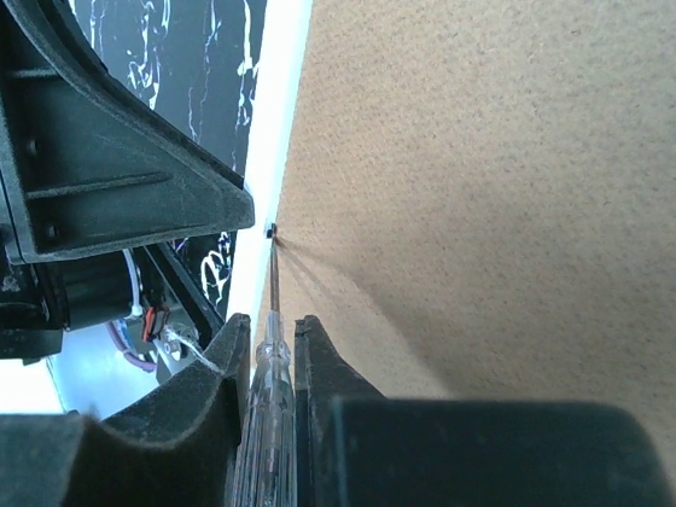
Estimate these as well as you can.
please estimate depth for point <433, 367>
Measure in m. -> 0.155
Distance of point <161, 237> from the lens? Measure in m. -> 0.190
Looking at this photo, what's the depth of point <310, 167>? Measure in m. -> 0.180
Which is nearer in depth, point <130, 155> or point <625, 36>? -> point <625, 36>
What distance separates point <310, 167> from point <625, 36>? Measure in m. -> 0.100
